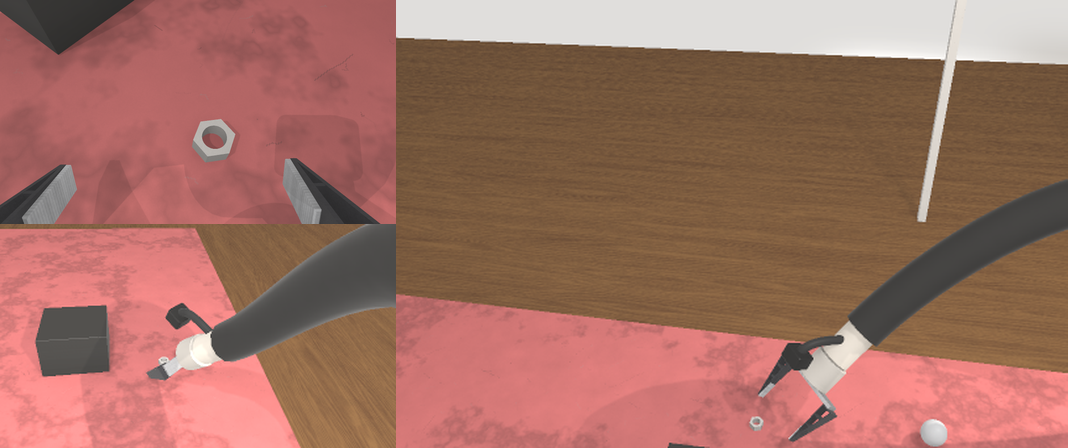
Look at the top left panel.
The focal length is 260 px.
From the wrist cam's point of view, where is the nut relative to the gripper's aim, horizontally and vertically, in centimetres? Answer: 1.8 to the right, 0.2 up
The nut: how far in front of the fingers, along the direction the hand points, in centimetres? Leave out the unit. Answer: 3.7
